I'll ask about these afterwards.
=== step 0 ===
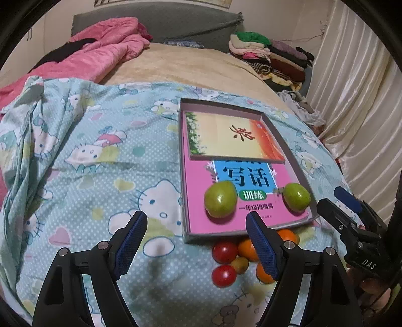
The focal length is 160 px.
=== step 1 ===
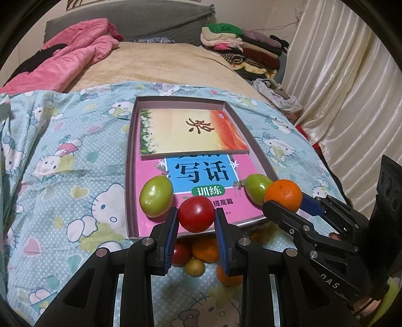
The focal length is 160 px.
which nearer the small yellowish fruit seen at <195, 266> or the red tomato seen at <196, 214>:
the red tomato
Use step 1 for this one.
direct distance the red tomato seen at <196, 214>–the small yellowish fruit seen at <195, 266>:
4 inches
